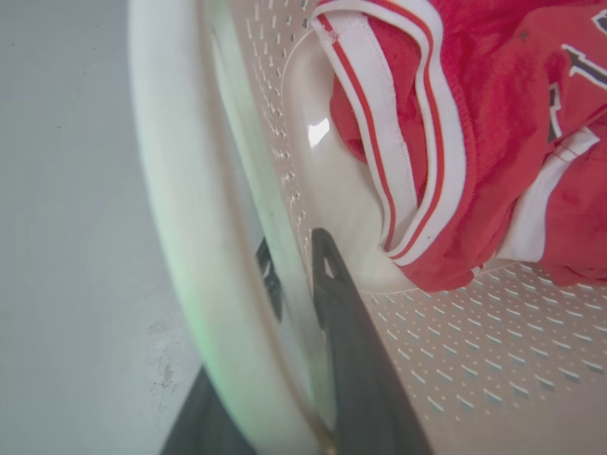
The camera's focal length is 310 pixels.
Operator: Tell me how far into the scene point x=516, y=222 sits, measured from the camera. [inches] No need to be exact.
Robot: 8 in
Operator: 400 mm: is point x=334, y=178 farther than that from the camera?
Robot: No
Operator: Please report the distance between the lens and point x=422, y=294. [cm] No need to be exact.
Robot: 24 cm
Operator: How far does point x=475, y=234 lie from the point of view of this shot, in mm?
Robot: 195 mm
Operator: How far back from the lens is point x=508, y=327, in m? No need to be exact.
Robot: 0.19 m
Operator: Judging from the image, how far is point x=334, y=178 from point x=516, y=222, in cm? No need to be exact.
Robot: 13 cm
